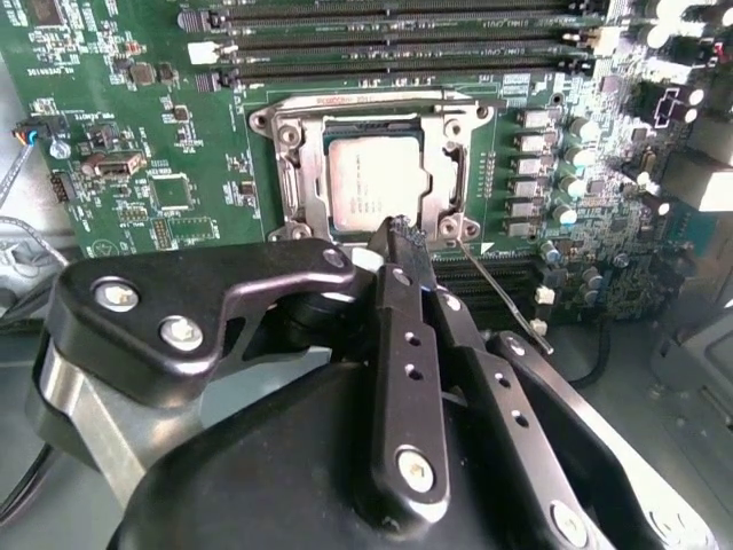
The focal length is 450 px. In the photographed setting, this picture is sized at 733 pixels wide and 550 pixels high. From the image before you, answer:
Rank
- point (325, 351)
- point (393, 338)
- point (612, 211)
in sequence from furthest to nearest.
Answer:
point (612, 211) → point (325, 351) → point (393, 338)

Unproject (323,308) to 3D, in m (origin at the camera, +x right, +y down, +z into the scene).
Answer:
(-0.010, 0.009, 0.108)

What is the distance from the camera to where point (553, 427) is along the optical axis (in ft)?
0.33

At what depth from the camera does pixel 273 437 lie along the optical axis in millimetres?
67

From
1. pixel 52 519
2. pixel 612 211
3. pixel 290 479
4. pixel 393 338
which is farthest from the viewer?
pixel 612 211

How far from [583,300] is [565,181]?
0.08 meters

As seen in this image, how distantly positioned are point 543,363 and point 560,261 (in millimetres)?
133

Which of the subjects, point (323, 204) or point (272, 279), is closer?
point (272, 279)

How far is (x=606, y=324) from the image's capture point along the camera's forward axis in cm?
24.0

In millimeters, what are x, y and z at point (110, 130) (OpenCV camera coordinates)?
(-107, -60, 188)

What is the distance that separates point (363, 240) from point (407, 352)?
0.13 m

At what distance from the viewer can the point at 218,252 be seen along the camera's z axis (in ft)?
0.30

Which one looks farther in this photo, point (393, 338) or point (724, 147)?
point (724, 147)

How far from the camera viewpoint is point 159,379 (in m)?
0.07

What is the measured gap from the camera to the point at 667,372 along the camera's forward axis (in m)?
0.21

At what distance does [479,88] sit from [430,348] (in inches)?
5.33

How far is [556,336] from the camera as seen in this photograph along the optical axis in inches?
9.94

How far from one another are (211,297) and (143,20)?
14.5 centimetres

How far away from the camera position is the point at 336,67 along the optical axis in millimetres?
179

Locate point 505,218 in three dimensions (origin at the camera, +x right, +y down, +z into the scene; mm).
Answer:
(68, -26, 219)

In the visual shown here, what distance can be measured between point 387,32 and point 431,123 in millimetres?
38

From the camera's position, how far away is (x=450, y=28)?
0.17m

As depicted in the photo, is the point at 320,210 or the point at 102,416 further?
the point at 320,210
